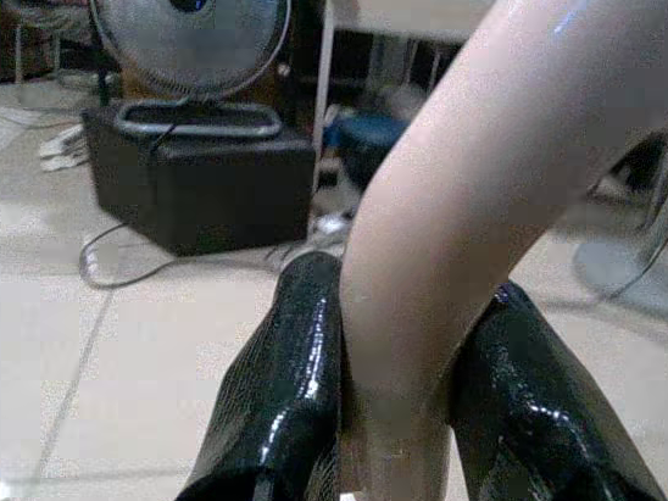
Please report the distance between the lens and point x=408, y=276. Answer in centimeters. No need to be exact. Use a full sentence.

Point x=408, y=276 sits 6cm from the camera.

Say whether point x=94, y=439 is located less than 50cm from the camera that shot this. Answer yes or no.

No

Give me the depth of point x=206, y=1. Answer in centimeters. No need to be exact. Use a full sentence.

From the lens, point x=206, y=1 is about 107cm away.

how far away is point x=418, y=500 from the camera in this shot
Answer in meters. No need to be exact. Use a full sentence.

Point x=418, y=500 has a depth from the camera of 0.09m.

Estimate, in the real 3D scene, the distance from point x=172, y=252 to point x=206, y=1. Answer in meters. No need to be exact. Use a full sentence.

Between point x=172, y=252 and point x=206, y=1, the distance is 0.59m.

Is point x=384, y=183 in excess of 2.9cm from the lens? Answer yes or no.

Yes

